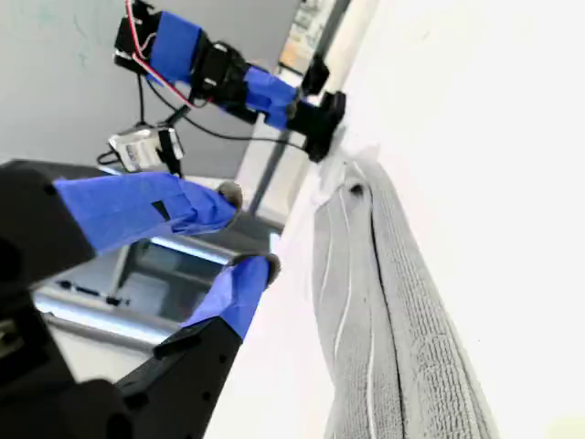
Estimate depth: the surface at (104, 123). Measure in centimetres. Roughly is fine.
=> 116
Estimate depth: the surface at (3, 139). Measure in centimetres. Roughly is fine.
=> 116
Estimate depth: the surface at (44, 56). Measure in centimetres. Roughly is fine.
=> 105
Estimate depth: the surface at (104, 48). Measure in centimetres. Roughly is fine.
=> 105
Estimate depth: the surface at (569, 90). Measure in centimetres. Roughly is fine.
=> 17
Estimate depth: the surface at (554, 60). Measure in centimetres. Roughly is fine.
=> 18
